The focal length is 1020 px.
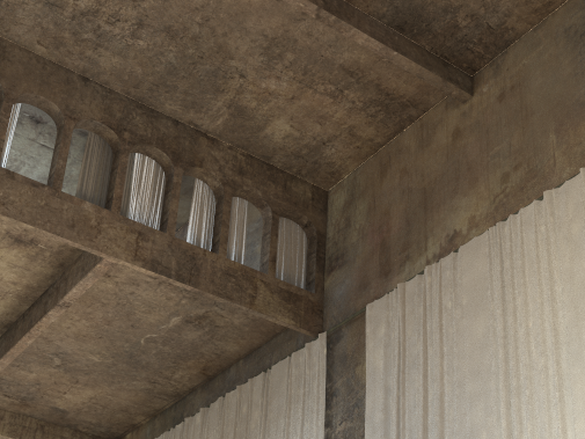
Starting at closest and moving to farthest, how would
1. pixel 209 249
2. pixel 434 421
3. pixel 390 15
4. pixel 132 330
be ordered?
pixel 434 421
pixel 390 15
pixel 209 249
pixel 132 330

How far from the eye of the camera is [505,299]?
12.1 metres

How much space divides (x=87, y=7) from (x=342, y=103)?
387 centimetres

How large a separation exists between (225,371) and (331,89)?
5615 mm

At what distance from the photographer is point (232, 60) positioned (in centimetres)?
1481

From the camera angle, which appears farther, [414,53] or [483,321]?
[414,53]

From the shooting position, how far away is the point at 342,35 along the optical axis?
563 inches

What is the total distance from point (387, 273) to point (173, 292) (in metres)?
3.43

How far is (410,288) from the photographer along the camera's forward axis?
1379cm

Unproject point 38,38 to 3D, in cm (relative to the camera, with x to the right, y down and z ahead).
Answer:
(-353, -248, 1466)

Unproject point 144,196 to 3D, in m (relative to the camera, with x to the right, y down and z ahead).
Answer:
(-2.19, -0.32, 15.26)

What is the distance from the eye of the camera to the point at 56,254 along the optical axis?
15097 mm

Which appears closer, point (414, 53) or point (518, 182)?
point (518, 182)

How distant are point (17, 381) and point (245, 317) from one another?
5130mm

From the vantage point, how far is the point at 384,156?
52.7 ft

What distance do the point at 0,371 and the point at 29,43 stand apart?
5718 millimetres

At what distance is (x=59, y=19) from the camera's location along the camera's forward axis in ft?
47.1

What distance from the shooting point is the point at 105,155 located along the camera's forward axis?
1520cm

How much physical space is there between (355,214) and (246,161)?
1.92 meters

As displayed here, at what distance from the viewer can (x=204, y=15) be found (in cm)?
1414

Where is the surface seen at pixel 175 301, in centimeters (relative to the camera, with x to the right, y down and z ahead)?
(-184, 130, 1606)

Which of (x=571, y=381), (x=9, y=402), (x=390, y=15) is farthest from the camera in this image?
(x=9, y=402)

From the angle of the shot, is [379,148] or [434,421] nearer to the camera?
[434,421]
